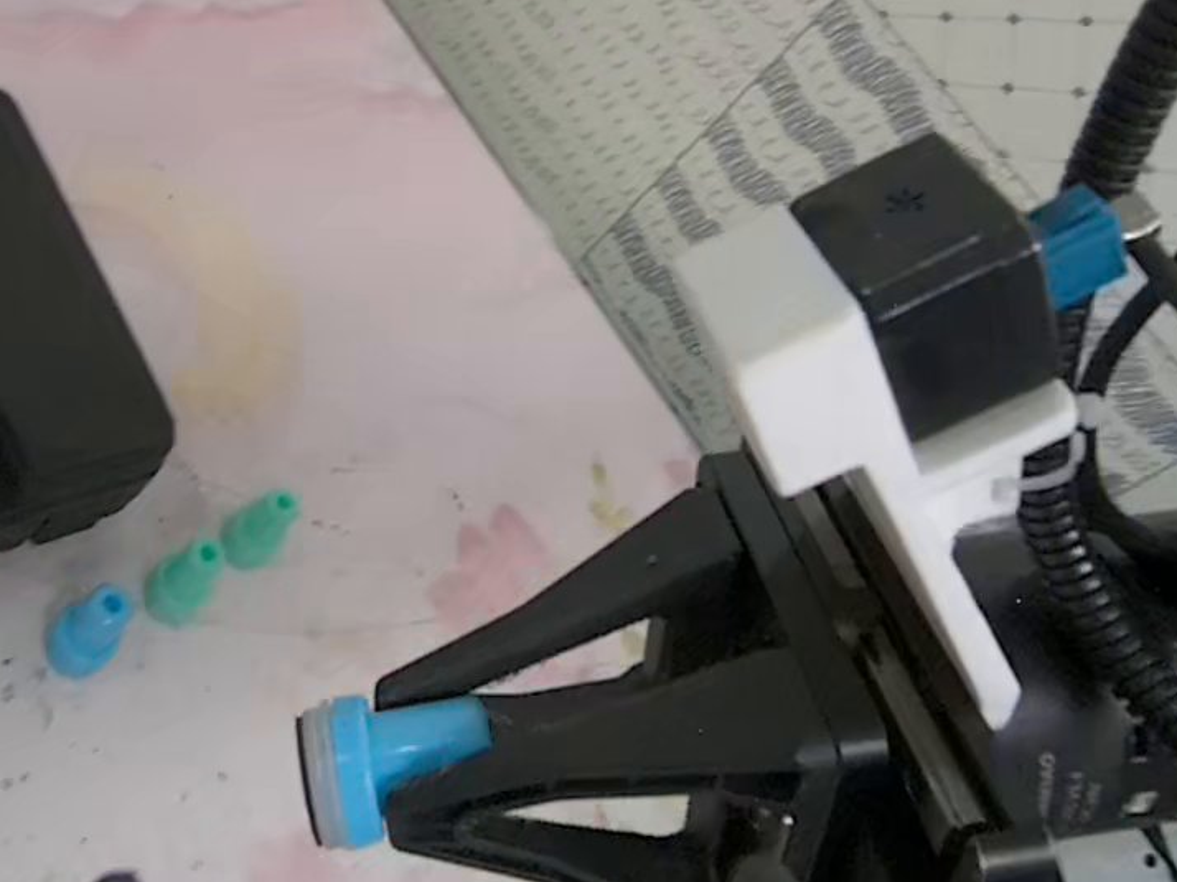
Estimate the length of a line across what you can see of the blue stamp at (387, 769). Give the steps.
Physical size ~ 3.0 cm
Endpoints: (304, 778), (463, 761)
Apparent size = sqrt((463 - 304)**2 + (778 - 761)**2) = 160 px
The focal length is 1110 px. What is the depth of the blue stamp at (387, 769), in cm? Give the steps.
Distance = focal length * physical size / apparent size = 1110 * 3.0 / 160 = 20.8 cm
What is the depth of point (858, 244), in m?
0.16
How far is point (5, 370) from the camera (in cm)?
42.2
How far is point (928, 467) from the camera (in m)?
0.17
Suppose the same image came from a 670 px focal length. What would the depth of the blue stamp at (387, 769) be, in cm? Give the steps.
Distance = focal length * physical size / apparent size = 670 * 3.0 / 160 = 12.6 cm
